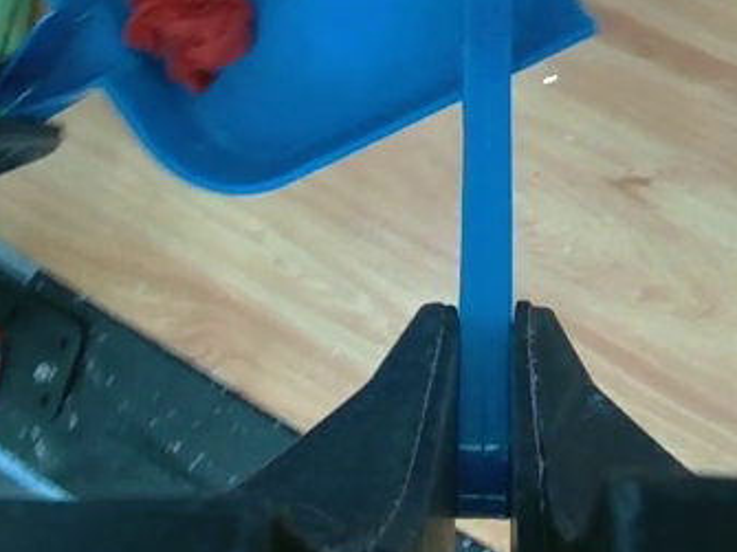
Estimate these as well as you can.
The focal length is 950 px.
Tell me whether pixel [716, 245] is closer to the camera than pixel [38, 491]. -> Yes.
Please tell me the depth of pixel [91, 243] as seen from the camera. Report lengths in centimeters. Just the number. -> 57.9
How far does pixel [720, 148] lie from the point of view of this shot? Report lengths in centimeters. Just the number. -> 41.4
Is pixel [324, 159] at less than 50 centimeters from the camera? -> Yes.
